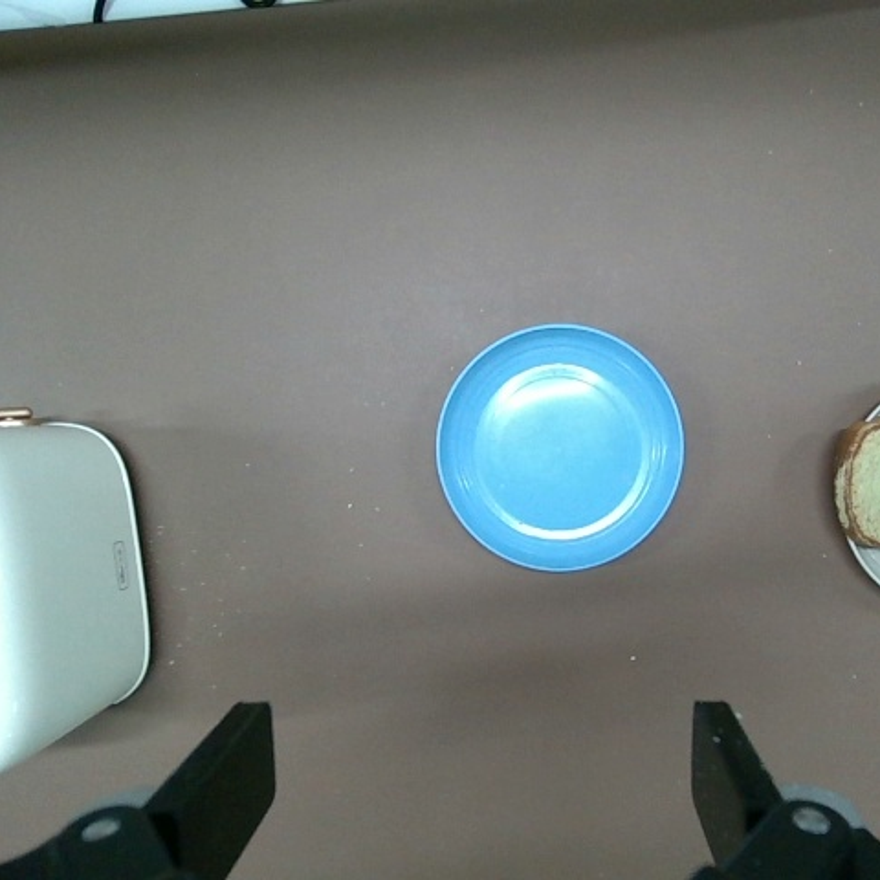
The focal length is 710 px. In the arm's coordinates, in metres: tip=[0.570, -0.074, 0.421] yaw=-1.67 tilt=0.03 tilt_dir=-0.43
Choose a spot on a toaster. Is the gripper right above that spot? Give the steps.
Toaster: at (41, 582)
Where the gripper would land: (513, 494)
Error right in the image: about -0.304 m
Error up in the image: about -0.036 m
Image right, in the arm's axes = (cos(yaw), sin(yaw)) = (cos(-1.67), sin(-1.67)) = (-0.099, -0.995)
Image up, in the arm's axes = (-sin(yaw), cos(yaw)) = (0.995, -0.099)
Move = error right * image right + error up * image up = -0.304 * (-0.099, -0.995) + (-0.036) * (0.995, -0.099) = (-0.006, 0.306) m
New position = tip + move = (0.570, -0.074) + (-0.006, 0.306) = (0.564, 0.232) m
Length of the move = sqrt((-0.006)^2 + 0.306^2) = 0.306 m
Lined up (within 0.02 m)? 0.306 >= 0.02, so no
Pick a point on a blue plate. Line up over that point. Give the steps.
Blue plate: at (558, 450)
Where the gripper would land: (513, 494)
Error right in the image: about 0.038 m
Error up in the image: about 0.036 m
Image right, in the arm's axes = (cos(yaw), sin(yaw)) = (cos(-1.67), sin(-1.67)) = (-0.099, -0.995)
Image up, in the arm's axes = (-sin(yaw), cos(yaw)) = (0.995, -0.099)
Move = error right * image right + error up * image up = 0.038 * (-0.099, -0.995) + 0.036 * (0.995, -0.099) = (0.032, -0.041) m
New position = tip + move = (0.570, -0.074) + (0.032, -0.041) = (0.602, -0.115) m
Length of the move = sqrt(0.032^2 + (-0.041)^2) = 0.052 m
Lined up already (within 0.02 m)? 0.052 >= 0.02, so no
